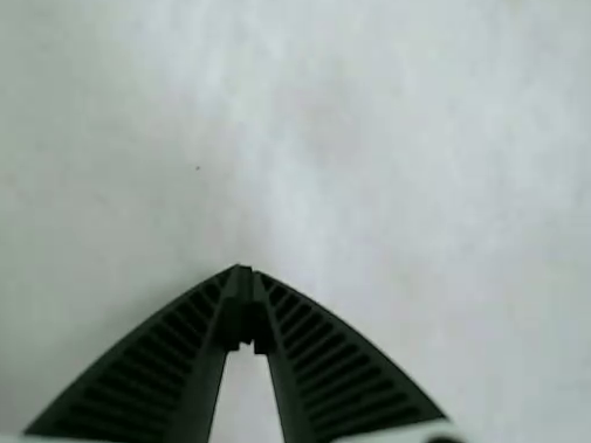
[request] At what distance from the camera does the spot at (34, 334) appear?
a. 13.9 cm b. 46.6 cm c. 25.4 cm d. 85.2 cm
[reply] a
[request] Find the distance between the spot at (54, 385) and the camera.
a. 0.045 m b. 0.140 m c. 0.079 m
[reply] b
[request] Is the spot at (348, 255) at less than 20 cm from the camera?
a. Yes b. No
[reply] a
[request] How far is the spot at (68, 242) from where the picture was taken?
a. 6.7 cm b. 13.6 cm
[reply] b
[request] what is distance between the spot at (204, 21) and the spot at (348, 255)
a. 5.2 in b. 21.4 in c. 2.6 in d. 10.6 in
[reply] c
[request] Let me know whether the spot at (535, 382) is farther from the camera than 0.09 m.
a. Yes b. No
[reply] a
